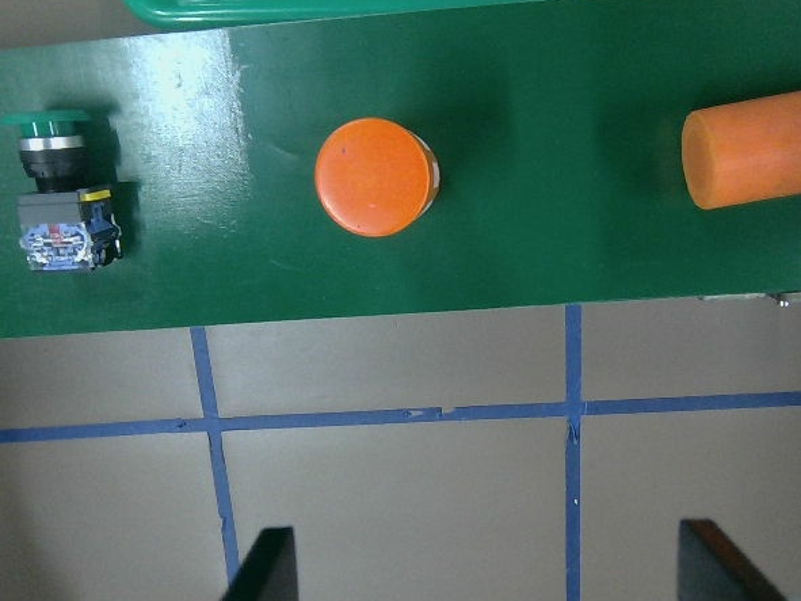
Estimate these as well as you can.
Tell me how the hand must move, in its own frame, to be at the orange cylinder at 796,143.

Right by 14.2cm, up by 11.6cm and forward by 12.3cm.

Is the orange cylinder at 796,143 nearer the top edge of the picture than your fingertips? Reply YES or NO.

YES.

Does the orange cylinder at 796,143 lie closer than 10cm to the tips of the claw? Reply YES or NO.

NO.

